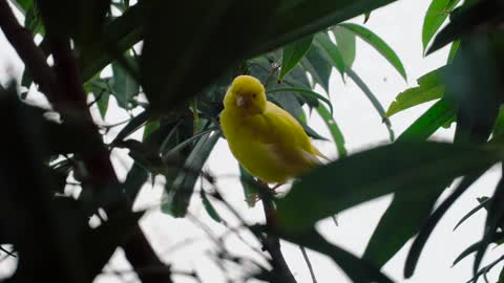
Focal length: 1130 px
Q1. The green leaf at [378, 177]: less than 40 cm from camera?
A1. no

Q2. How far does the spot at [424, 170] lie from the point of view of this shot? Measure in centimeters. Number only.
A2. 61.2

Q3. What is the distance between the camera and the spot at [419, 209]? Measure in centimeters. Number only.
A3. 69.2

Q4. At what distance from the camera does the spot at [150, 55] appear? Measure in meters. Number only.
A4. 0.612

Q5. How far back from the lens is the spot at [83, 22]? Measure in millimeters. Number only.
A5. 624

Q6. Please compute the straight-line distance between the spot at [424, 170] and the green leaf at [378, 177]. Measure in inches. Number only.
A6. 1.0

